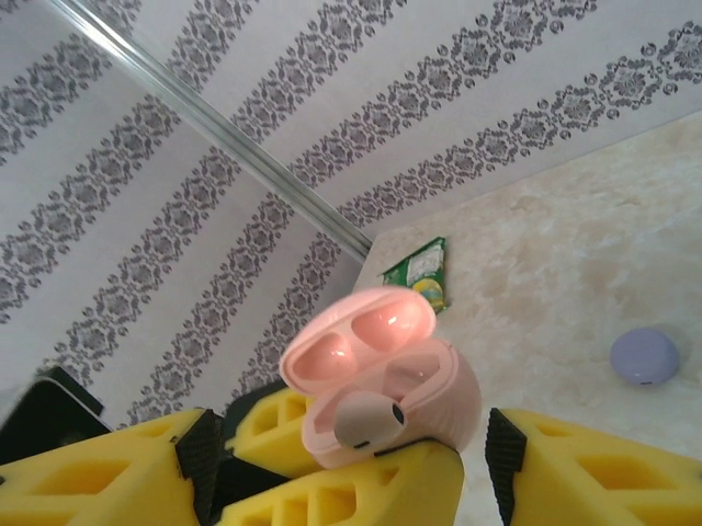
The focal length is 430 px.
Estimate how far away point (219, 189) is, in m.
0.802
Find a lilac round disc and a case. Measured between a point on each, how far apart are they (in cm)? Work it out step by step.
Lilac round disc: pixel (644, 356), depth: about 35.2 cm
Case: pixel (428, 400), depth: about 10.4 cm
Difference across the image: about 22.7 cm
Depth difference = 35.2 - 10.4 = 24.8 cm
Straight-line distance = sqrt(difference across the image^2 + depth difference^2) = sqrt(22.7^2 + 24.8^2) = 33.6 cm
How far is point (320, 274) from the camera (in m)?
0.900
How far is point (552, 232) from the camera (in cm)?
54.3
